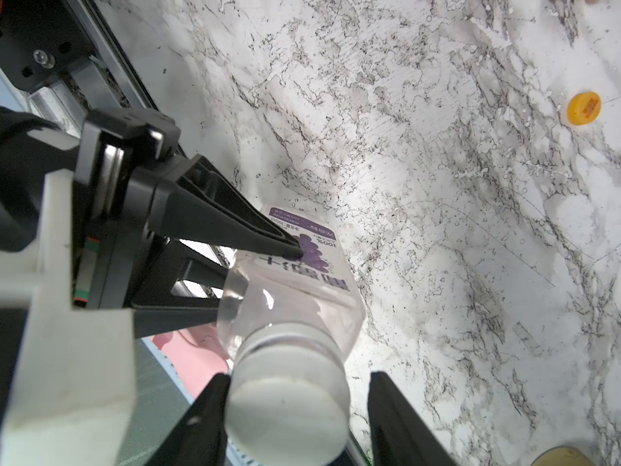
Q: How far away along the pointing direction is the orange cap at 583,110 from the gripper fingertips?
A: 24.1 cm.
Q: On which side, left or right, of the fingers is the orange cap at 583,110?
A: Right.
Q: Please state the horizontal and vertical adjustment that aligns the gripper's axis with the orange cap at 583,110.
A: 28.3 cm right and 7.1 cm up.
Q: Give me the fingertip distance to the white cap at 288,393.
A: 1.6 cm.
